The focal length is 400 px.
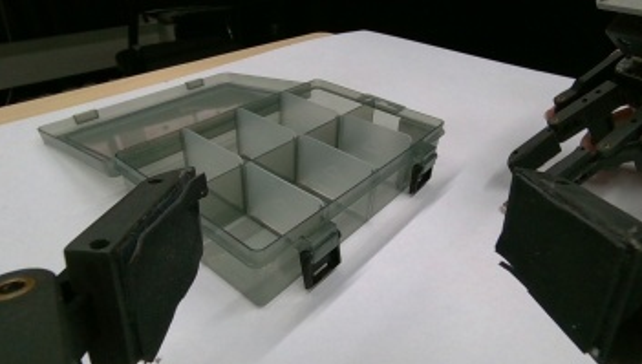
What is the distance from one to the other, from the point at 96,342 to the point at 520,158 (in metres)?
0.29

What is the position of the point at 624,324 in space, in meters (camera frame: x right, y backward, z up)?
(0.055, -0.070, -0.026)

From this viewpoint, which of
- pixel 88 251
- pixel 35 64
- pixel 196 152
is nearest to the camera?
pixel 88 251

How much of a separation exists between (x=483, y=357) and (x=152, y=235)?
168mm

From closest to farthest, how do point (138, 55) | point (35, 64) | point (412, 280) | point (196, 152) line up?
1. point (412, 280)
2. point (196, 152)
3. point (138, 55)
4. point (35, 64)

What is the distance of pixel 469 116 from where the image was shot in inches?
16.49

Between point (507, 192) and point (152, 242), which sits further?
point (507, 192)

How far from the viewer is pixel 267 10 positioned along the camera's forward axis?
4.894ft

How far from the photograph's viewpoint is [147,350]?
0.253ft

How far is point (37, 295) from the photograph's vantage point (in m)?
0.06

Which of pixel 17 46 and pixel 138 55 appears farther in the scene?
pixel 17 46

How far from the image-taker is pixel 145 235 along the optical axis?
0.08 m

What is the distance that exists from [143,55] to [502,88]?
3.337 feet

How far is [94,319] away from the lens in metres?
0.07

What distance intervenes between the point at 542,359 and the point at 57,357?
0.20 metres

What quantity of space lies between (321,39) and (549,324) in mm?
552

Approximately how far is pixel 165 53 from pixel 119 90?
2.676ft

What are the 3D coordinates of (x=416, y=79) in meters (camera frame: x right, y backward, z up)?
(0.121, -0.506, 0.130)

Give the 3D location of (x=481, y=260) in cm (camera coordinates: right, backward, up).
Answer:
(9.8, -23.7, -4.8)

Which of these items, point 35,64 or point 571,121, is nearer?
point 571,121

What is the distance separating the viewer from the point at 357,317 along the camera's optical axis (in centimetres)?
19.9

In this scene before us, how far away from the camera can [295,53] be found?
573 millimetres

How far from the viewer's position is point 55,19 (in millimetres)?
1740
